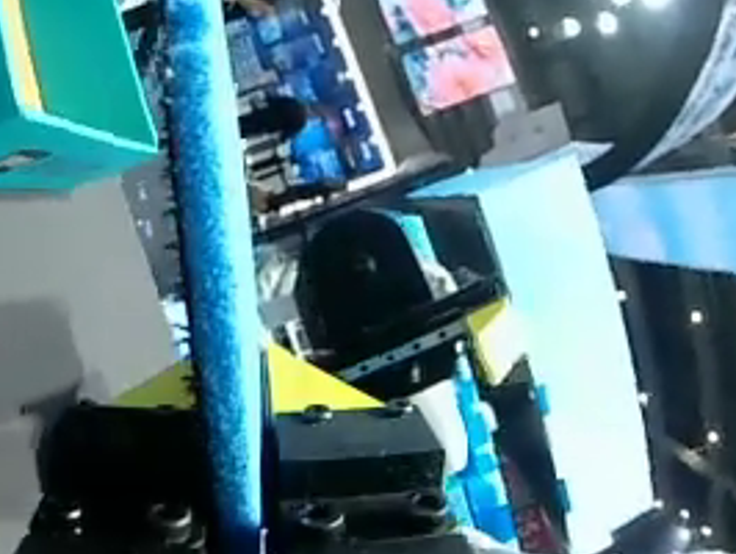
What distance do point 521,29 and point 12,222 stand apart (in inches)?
271.30

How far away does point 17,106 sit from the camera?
0.304m

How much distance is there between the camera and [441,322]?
0.313 metres

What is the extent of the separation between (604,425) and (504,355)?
2664 millimetres

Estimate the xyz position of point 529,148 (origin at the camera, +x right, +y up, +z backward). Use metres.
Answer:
(1.900, 1.404, -6.507)

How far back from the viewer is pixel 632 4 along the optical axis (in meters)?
4.809

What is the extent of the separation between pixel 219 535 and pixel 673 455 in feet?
24.731

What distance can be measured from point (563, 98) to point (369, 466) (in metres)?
7.088

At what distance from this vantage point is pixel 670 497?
6212mm

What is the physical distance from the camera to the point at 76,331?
1.948 feet

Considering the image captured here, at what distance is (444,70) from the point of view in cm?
639.2

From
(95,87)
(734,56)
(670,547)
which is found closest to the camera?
(95,87)

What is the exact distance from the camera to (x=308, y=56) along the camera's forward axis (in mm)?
6085

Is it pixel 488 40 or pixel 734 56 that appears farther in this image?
pixel 488 40

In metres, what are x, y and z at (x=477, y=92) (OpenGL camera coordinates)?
(1.309, 2.072, -6.497)

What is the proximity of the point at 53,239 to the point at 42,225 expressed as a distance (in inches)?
0.99

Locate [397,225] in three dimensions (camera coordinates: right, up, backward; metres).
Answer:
(0.016, 0.028, -0.329)

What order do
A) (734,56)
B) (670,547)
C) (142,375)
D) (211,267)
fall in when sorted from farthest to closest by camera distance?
(670,547) → (734,56) → (142,375) → (211,267)

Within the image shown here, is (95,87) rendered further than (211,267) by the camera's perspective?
Yes

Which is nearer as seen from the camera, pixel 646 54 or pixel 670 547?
pixel 646 54

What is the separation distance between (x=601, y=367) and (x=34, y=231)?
2.441 m

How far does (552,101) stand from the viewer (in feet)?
21.703

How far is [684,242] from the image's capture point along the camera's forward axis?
5095 mm
